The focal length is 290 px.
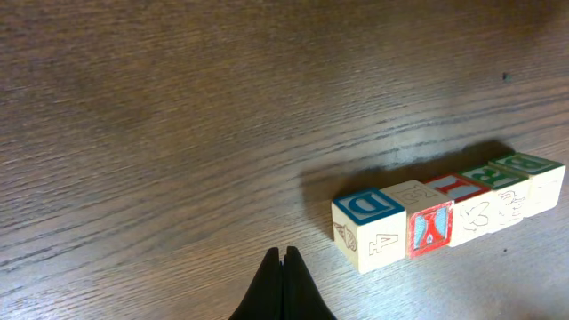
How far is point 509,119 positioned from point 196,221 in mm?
214

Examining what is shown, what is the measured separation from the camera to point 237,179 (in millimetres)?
146

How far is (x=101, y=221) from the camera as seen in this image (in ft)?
0.43

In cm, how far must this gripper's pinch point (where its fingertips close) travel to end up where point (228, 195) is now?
6.1

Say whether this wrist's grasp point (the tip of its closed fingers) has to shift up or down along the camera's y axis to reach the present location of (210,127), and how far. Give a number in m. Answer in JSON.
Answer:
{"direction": "up", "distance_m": 0.049}

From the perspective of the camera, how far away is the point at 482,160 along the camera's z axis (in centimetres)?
20.0

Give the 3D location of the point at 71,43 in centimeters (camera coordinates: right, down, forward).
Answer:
(-8.1, -4.4, 10.8)

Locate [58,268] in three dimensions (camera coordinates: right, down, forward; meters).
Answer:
(-0.104, 0.050, 0.131)

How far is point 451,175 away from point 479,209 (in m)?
0.03

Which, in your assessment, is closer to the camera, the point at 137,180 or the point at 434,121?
the point at 137,180

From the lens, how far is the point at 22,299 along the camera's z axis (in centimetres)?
13.0

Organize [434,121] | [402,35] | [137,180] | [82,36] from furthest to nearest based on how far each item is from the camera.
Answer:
[434,121]
[402,35]
[137,180]
[82,36]

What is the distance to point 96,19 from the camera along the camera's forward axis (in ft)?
0.35

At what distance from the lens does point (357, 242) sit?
14.6cm

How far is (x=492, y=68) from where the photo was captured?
178mm

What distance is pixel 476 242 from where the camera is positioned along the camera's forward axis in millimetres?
227

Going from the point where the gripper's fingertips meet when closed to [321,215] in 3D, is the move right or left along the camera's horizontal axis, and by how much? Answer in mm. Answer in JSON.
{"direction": "right", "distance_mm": 22}

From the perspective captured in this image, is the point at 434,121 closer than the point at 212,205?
No

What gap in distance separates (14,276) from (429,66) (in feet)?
0.75

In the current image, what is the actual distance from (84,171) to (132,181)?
0.063ft

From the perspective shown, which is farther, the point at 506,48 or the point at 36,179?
the point at 506,48

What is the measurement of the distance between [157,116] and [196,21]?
4.3 centimetres

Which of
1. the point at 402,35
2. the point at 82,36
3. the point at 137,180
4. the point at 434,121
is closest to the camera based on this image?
the point at 82,36

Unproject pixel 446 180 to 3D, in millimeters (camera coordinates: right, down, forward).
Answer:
(104, 13, 185)

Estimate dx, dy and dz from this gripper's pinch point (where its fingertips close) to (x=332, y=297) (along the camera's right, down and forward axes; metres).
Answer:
(0.033, 0.058, 0.098)

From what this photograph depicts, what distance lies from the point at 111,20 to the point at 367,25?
0.11 m

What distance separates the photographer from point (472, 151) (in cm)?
19.4
